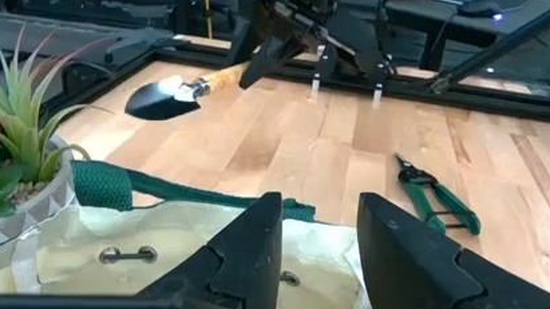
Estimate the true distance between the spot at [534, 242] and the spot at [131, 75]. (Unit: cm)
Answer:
Straight line: 63.1 centimetres.
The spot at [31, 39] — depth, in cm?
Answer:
I'd estimate 311.4 centimetres.
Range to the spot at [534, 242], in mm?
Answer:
Roughly 449 millimetres from the viewpoint.
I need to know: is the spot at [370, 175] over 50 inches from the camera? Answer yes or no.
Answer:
No.
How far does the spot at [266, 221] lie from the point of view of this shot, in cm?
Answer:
I'd say 8.7 centimetres.
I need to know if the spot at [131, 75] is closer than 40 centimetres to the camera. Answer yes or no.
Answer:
No.
